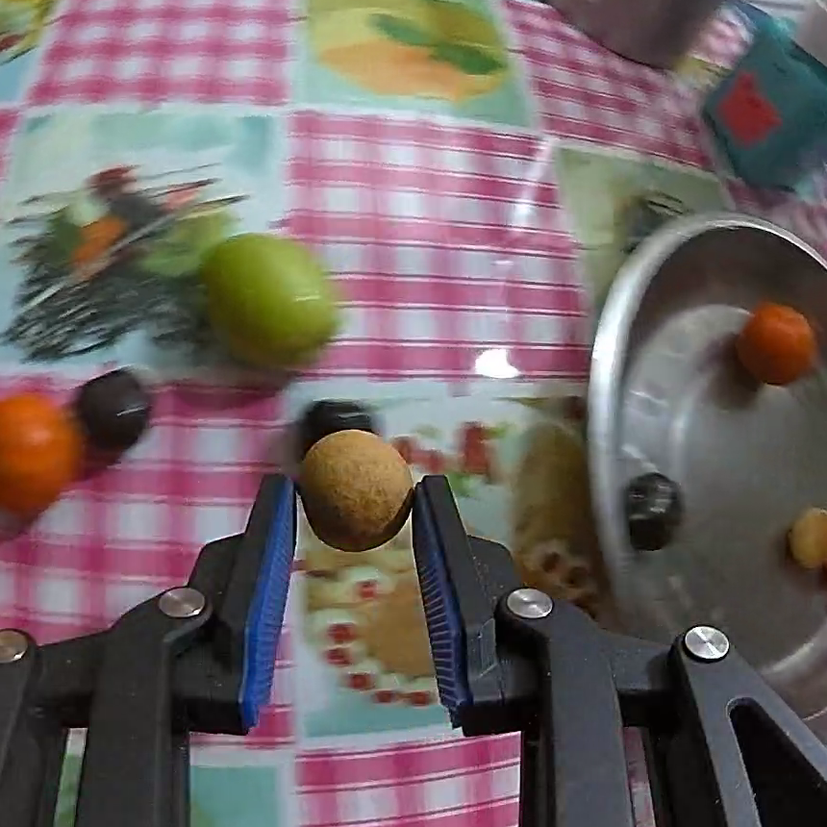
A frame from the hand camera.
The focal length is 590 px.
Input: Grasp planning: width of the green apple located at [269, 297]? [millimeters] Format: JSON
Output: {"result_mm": 41}
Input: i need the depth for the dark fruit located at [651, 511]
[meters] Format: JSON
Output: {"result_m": 0.183}
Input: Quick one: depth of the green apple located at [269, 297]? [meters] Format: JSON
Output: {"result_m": 0.177}
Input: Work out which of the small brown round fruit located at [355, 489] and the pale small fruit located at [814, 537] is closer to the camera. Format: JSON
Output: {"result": "small brown round fruit"}
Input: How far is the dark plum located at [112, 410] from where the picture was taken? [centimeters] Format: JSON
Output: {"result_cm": 17.1}
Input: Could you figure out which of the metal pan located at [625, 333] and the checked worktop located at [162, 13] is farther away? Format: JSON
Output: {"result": "checked worktop"}
